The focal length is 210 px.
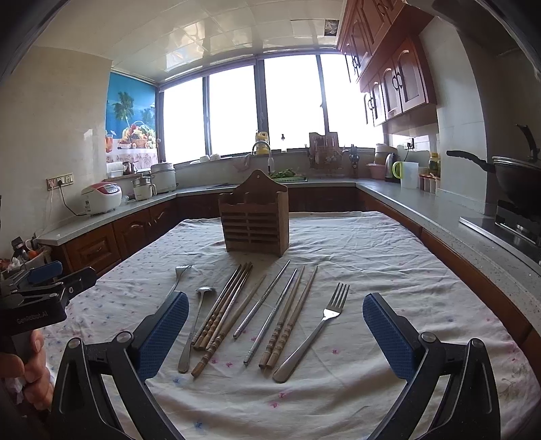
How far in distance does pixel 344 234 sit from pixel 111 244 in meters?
1.227

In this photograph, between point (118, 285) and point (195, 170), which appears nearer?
point (118, 285)

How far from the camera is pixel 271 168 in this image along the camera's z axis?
1840 millimetres

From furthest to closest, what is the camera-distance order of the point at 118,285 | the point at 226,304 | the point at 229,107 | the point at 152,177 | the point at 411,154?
the point at 229,107 → the point at 152,177 → the point at 411,154 → the point at 118,285 → the point at 226,304

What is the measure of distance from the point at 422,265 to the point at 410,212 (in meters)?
0.286

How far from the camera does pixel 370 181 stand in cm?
139.3

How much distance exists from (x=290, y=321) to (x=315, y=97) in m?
2.269

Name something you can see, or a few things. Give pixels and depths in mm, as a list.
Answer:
- cloth-covered counter (372, 244): 471 mm

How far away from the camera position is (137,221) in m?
1.180

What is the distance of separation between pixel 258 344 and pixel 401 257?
0.343m

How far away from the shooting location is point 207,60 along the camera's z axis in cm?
174.7

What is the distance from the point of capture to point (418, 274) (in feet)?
1.027

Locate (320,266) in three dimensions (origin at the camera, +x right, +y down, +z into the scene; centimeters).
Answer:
(8.8, 6.7, 39.6)

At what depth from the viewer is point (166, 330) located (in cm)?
7.8

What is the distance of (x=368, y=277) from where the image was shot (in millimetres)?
336

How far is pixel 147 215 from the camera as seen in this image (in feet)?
4.225

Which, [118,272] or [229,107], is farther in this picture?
[229,107]

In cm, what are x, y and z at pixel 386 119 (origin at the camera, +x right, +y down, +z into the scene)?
(81.4, -82.0, 120.4)
